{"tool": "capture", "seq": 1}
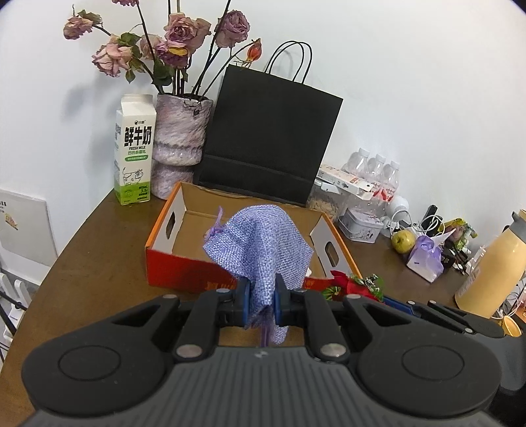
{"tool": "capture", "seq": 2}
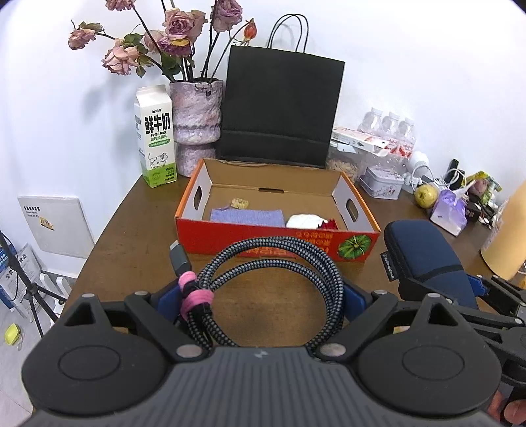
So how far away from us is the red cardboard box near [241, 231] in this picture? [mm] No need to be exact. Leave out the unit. 358
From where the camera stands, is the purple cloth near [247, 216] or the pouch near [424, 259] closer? pouch
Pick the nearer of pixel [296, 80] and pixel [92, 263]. pixel [92, 263]
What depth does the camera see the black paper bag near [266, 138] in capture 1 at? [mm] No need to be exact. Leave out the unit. 500
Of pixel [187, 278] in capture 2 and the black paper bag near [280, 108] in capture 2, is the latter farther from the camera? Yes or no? Yes
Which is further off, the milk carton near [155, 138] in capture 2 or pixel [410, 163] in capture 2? pixel [410, 163] in capture 2
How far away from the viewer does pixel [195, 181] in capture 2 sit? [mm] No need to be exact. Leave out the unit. 453
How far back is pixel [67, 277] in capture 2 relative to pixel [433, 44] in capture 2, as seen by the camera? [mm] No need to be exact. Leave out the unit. 534
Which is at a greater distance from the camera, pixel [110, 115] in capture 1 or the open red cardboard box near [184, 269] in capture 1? pixel [110, 115] in capture 1
